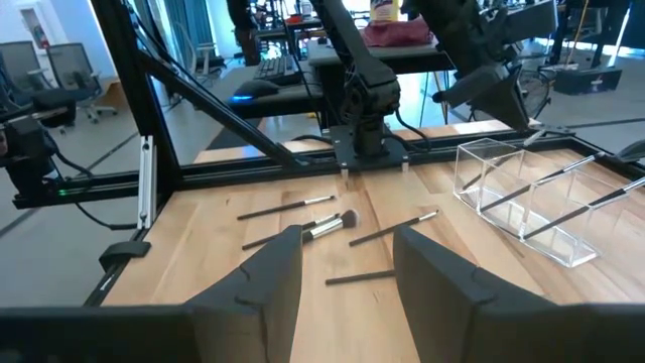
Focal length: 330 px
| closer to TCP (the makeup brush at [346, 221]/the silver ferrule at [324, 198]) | The makeup brush |
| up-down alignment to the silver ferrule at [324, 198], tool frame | 14.7 cm down |
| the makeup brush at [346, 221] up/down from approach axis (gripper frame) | 14.9 cm down |
